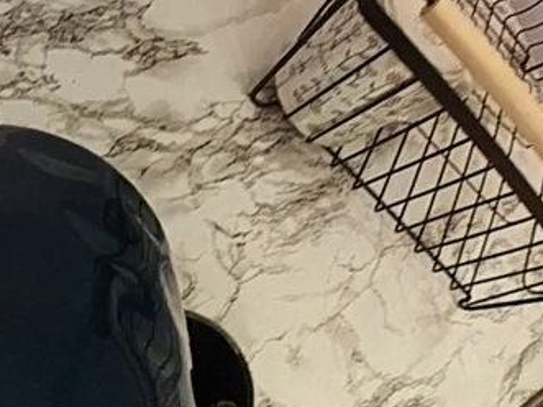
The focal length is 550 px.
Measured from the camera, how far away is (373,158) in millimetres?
482

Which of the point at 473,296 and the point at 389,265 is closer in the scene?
the point at 389,265

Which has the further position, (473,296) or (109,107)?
(473,296)

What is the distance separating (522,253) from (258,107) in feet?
1.182

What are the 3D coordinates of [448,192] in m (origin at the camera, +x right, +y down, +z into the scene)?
(0.175, -0.008, 0.531)

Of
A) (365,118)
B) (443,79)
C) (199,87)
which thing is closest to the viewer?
(443,79)

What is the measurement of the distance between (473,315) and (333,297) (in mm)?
178

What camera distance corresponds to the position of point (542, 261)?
1.992 feet

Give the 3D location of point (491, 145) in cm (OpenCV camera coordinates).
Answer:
(13.6, -3.3, 32.3)

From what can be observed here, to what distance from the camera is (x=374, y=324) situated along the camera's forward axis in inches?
17.23

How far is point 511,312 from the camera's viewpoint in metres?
0.549

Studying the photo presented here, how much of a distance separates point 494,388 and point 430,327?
11.6 cm

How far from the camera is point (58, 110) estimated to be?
0.335m

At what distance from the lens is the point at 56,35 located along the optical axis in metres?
0.346

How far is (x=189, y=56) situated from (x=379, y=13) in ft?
0.536

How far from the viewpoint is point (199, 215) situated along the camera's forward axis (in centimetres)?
37.4

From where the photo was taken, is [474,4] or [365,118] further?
[474,4]

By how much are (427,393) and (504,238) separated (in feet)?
0.673

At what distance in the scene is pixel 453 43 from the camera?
0.856 ft

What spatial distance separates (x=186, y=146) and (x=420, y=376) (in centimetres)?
27.7

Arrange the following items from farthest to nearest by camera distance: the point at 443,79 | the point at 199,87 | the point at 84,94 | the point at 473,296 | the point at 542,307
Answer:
1. the point at 542,307
2. the point at 473,296
3. the point at 199,87
4. the point at 84,94
5. the point at 443,79

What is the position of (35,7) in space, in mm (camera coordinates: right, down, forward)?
(-162, -135, 341)

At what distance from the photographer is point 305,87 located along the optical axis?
37.8cm
